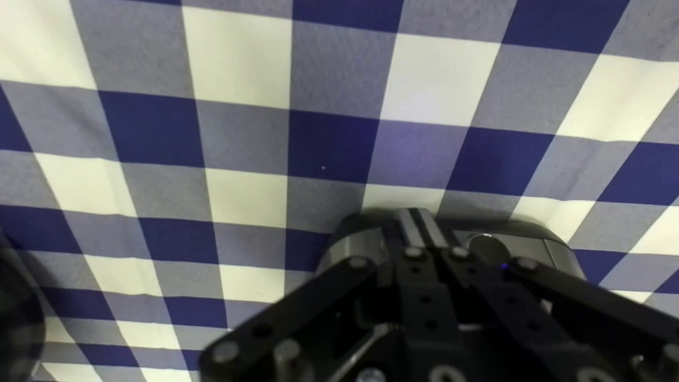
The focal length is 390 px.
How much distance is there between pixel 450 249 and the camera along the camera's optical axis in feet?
0.437

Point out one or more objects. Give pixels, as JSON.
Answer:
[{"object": "round dark knob", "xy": [487, 249]}, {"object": "toaster", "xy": [530, 249]}]

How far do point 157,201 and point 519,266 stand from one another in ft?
0.642

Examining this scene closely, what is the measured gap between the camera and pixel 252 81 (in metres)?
0.181

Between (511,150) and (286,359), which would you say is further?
(511,150)

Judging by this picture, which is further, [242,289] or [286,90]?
[242,289]

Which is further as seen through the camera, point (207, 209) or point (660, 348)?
point (207, 209)

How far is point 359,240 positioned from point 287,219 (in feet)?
0.187

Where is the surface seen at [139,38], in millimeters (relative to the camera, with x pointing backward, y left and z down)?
(-168, 86, -66)

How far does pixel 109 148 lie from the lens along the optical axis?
0.205 meters

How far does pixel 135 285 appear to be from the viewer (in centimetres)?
28.0

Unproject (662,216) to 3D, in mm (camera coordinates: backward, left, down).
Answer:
(-232, -193, 14)

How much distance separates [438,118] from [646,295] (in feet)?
0.738

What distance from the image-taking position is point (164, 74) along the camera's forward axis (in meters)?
0.178

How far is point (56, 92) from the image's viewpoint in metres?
0.185

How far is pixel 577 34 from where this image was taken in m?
0.166

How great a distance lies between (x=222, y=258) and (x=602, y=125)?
233 mm

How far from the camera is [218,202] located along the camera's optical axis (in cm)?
22.9
